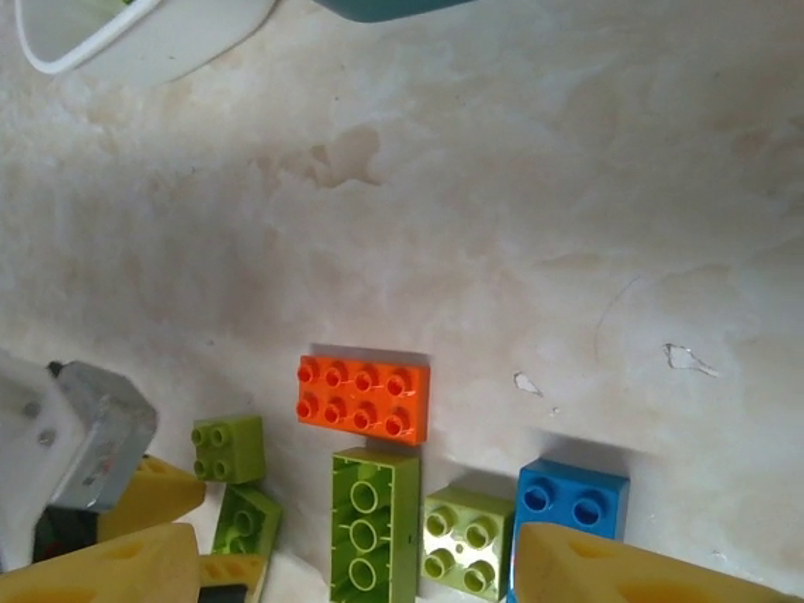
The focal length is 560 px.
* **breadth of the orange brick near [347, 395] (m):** 0.030
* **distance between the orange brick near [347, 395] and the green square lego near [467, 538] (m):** 0.078
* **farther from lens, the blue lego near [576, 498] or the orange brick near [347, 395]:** orange brick
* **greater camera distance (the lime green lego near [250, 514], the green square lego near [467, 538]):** lime green lego
